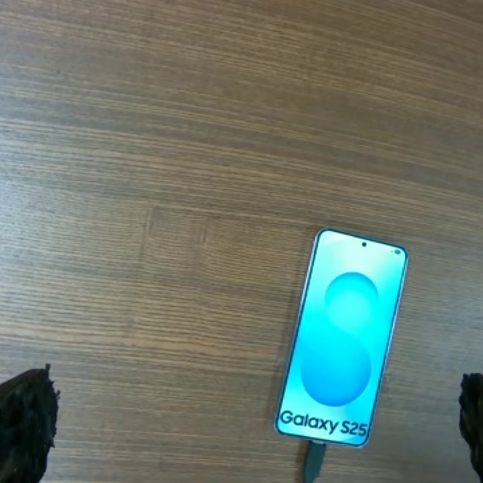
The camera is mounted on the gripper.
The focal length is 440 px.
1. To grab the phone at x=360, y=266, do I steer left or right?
Right
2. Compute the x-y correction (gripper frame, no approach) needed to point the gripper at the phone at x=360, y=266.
6.7 centimetres to the right / 7.9 centimetres down
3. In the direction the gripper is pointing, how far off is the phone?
20.1 centimetres
